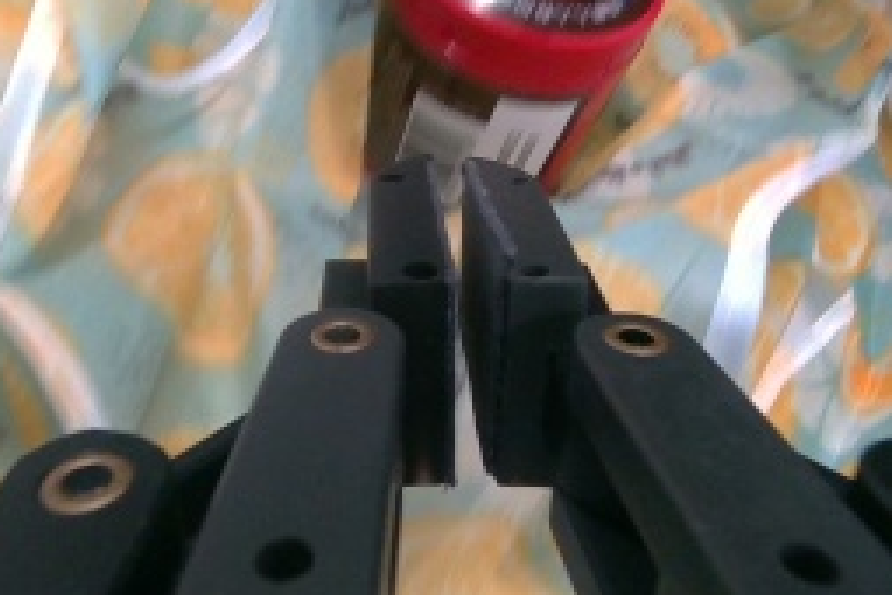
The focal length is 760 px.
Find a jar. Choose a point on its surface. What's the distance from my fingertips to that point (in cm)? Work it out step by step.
Where the fingertips would meet: pixel (429, 208), depth ≈ 10.8 cm
Jar: pixel (522, 1), depth ≈ 16.1 cm
Forward = object depth - fingertip depth = 16.1 - 10.8 = 5.3 cm
Right of the fingertips ≈ 2.2 cm
Down from the fingertips ≈ -4.6 cm
Straight-line distance = sqrt(forward^2 + right^2 + down^2) = sqrt(5.3^2 + 2.2^2 + (-4.6)^2) = 7.4 cm
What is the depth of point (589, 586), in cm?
7.3
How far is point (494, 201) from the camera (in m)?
0.103
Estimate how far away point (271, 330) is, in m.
0.158
